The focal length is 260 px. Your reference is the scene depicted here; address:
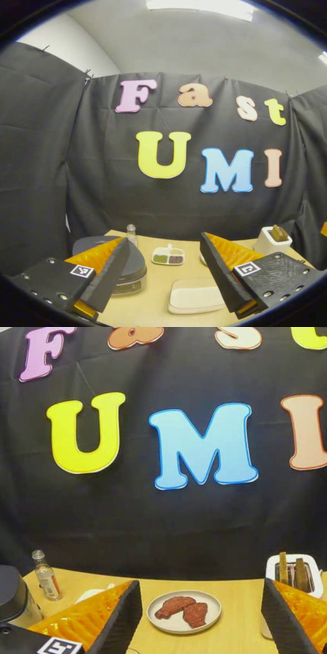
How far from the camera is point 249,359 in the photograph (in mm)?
768

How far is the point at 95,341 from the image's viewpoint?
0.83 m

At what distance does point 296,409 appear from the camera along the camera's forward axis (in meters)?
0.76

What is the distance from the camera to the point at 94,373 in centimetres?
84.3

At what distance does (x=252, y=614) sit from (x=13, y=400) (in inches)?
48.96

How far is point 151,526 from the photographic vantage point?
87.5 cm

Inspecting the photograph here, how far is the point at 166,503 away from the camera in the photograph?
85.7cm

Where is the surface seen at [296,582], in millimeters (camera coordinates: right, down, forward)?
(265, 221, 440)

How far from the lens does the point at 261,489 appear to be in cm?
80.7

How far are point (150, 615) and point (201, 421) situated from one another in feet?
2.29

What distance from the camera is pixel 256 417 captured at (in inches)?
31.03

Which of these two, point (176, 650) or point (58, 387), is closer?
point (176, 650)

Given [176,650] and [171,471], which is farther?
[171,471]

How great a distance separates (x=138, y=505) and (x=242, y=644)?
59.6 cm

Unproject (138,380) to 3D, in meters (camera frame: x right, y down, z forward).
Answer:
(-0.101, -0.439, 0.825)

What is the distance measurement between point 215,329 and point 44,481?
92.9 centimetres

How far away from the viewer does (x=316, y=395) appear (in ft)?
2.46

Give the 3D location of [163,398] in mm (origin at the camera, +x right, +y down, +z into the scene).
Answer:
(-6, -356, 821)

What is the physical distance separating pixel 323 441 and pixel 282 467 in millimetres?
202

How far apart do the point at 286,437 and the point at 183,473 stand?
38.4 cm
